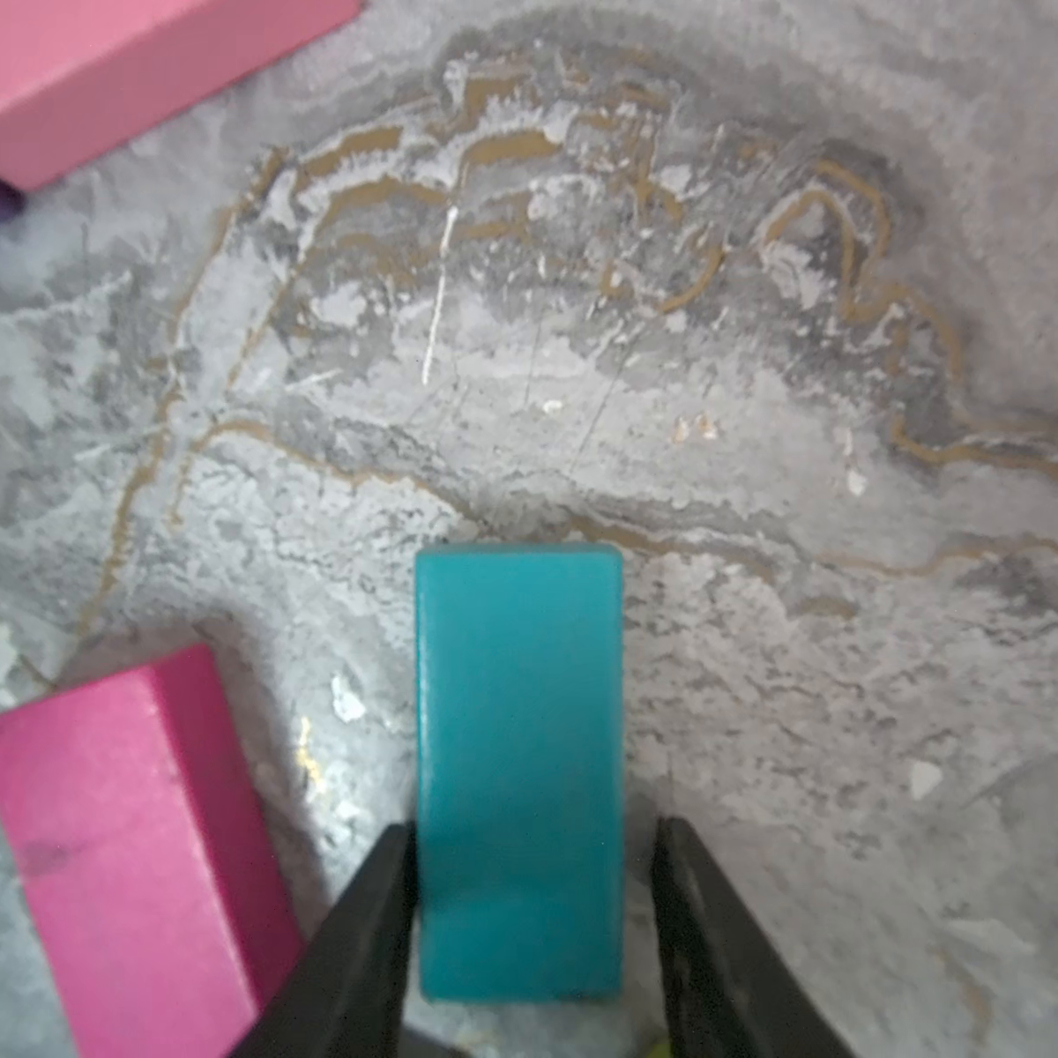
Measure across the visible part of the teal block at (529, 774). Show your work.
Actual span ≈ 2.8 cm
Edge pixels: (420, 774), (622, 774)
Span in pixels = 622 - 420 = 202 px
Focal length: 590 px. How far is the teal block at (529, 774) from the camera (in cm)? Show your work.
Distance = focal length × actual span / span in pixels = 590 × 2.8 / 202 = 8.2 cm
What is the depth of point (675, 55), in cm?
9.3
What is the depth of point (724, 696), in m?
0.097
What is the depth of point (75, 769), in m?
0.084
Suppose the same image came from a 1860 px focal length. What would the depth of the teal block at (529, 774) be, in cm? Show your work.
Distance = focal length × actual span / span in pixels = 1860 × 2.8 / 202 = 25.8 cm
